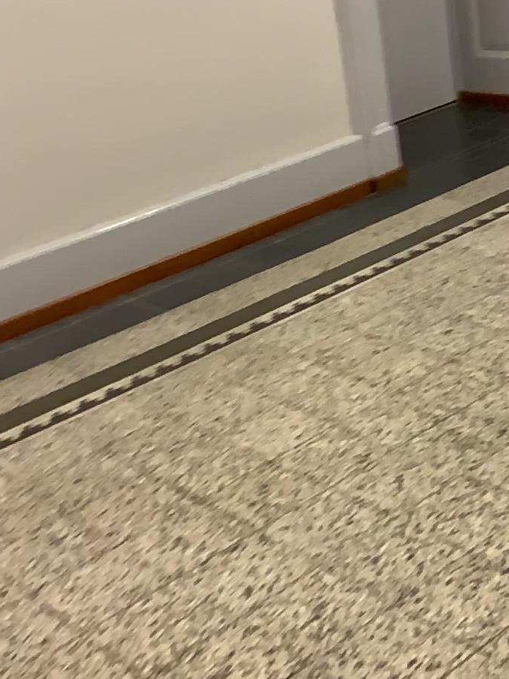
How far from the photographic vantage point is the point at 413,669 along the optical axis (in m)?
1.96

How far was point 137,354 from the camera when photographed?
338cm

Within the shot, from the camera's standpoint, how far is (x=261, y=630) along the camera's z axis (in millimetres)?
2134

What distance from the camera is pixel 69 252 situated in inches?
149

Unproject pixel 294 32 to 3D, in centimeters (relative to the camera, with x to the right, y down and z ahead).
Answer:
(14, -108, 421)

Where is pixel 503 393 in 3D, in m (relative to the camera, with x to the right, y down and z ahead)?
(0.59, 0.13, 2.81)

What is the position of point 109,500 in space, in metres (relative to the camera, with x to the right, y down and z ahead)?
(-0.31, 0.35, 2.66)

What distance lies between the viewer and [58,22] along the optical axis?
3.62 metres

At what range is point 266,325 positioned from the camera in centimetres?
341

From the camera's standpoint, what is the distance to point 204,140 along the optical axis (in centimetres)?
406

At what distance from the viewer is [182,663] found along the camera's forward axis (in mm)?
2085

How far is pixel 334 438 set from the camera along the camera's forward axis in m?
2.75
